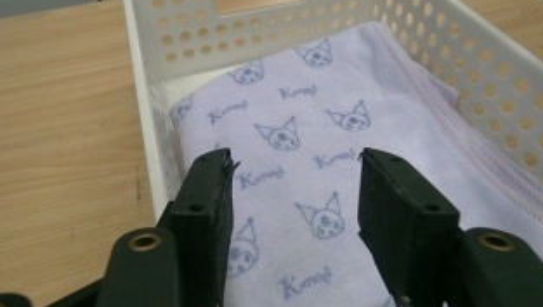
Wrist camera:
**Question:** Compute the depth of the spot at (410, 16) in camera coordinates. Round it.
**Answer:** 0.29 metres.

**Question:** For this image, determine the depth of the spot at (307, 158). Round it.
**Answer:** 0.22 metres.

**Question:** Work out how much farther the spot at (51, 96) lies from the camera than the spot at (278, 264) does. Round it.
**Answer:** 0.14 metres.

